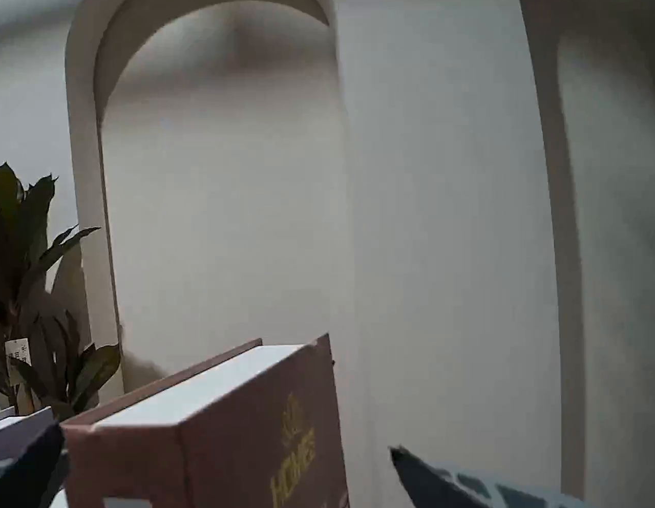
What is the distance between the camera and pixel (99, 147)? (in m) Number only.
=> 1.57
Which is at a greater distance from the camera, pixel (399, 367) or pixel (550, 76)?
=> pixel (550, 76)
Give the 3D distance separating pixel (156, 134) and pixel (318, 251). (in m) Number only.
=> 0.64
How far off is pixel (99, 147) from pixel (550, 76)? (in m) Number only.
=> 1.41
Where along the depth axis is pixel (357, 174), counting from the camera? (in m) Number only.
=> 1.37
